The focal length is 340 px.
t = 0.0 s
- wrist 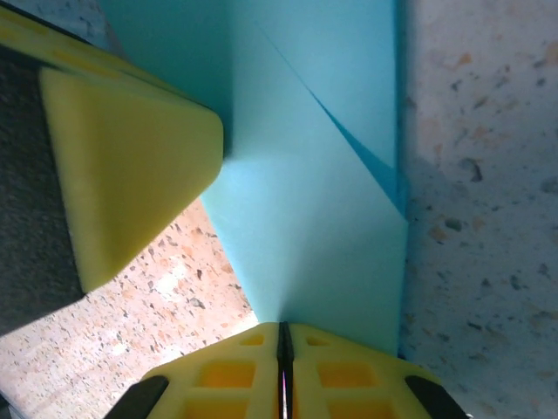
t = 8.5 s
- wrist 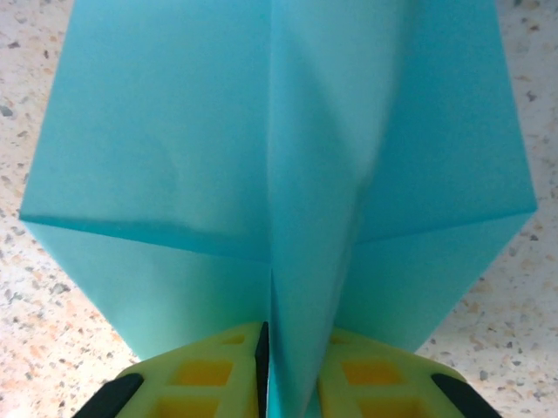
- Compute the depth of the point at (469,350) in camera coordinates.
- 9.0 cm
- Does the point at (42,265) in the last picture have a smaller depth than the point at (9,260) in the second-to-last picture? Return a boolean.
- false
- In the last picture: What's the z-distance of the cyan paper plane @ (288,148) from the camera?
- 8.0 cm
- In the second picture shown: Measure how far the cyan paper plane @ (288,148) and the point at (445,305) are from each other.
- 5.6 cm
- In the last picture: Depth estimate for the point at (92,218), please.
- 9.7 cm
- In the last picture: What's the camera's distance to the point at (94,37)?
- 8.4 cm
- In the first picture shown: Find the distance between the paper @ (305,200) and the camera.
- 7.3 cm
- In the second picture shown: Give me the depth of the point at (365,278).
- 8.6 cm
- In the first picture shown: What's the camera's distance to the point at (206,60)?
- 7.3 cm
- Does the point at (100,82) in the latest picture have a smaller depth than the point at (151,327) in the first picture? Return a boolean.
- true
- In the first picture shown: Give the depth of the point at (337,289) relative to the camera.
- 7.6 cm
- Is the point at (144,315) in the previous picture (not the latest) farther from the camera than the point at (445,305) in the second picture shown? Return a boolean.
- true
